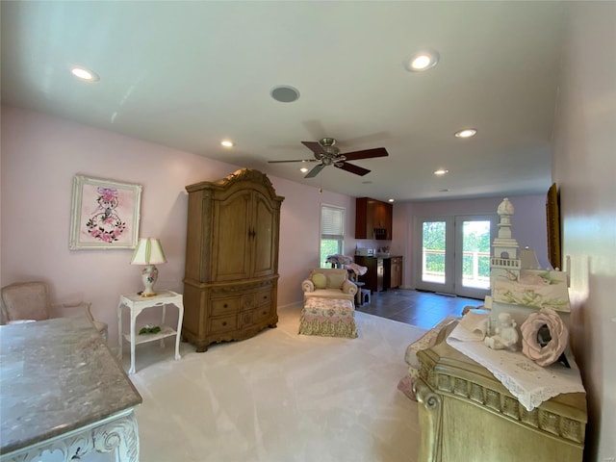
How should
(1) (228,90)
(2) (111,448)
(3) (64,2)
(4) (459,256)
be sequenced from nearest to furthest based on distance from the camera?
(2) (111,448)
(3) (64,2)
(1) (228,90)
(4) (459,256)

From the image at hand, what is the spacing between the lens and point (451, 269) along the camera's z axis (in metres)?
6.60

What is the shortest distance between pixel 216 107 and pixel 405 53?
1.52 m

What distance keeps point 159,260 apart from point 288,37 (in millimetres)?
2449

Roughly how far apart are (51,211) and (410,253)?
7318 millimetres

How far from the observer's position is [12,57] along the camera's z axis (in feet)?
5.39

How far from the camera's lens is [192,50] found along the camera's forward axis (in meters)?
1.52

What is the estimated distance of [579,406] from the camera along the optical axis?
69 cm

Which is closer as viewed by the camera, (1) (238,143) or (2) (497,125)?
(2) (497,125)

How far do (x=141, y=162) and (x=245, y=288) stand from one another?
1.98 metres

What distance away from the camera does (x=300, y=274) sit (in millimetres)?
5102

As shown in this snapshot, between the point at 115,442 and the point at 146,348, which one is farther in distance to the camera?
the point at 146,348

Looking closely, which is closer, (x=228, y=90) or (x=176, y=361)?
(x=228, y=90)

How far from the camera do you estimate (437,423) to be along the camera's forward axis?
0.92 meters

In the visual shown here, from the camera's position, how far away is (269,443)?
1676mm

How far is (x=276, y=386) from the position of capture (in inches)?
90.7

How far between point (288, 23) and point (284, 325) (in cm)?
362

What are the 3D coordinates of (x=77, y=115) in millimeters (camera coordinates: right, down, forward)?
(-2192, -1103, 2416)

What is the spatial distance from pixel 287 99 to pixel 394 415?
2620mm

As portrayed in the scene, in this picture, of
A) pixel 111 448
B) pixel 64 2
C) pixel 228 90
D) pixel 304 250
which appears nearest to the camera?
pixel 111 448

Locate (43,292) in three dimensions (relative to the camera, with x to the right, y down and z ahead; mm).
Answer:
(-2447, 566, 2354)

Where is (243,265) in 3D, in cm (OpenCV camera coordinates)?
(-85, 45, 337)

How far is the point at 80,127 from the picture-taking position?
8.59ft
